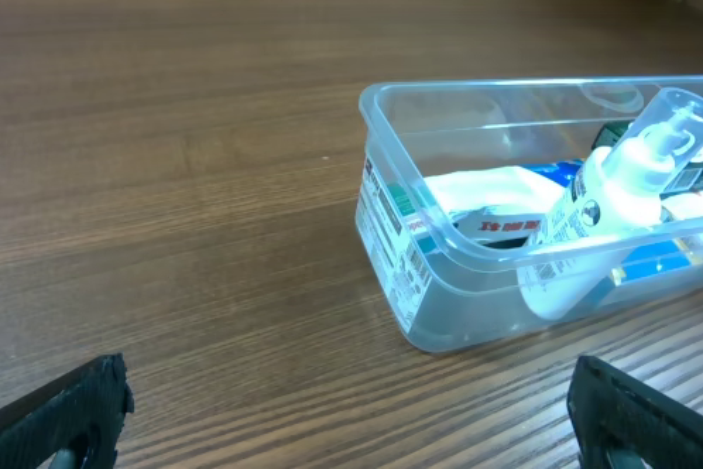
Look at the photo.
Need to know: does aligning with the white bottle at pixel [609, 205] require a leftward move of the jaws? no
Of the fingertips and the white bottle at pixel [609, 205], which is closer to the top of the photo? The white bottle at pixel [609, 205] is closer to the top edge than the fingertips.
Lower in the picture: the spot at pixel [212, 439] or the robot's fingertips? In the picture, the spot at pixel [212, 439] appears lower than the robot's fingertips.
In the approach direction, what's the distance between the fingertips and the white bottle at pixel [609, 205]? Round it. Something like 5 in.
